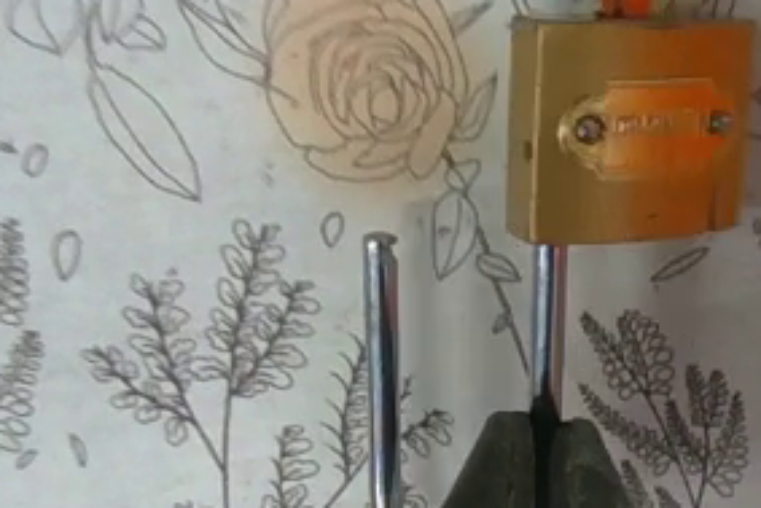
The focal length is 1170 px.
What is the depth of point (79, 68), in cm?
15.0
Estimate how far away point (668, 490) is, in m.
0.166
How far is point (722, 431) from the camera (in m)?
0.163
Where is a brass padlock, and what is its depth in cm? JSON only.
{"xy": [630, 87], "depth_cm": 13.4}
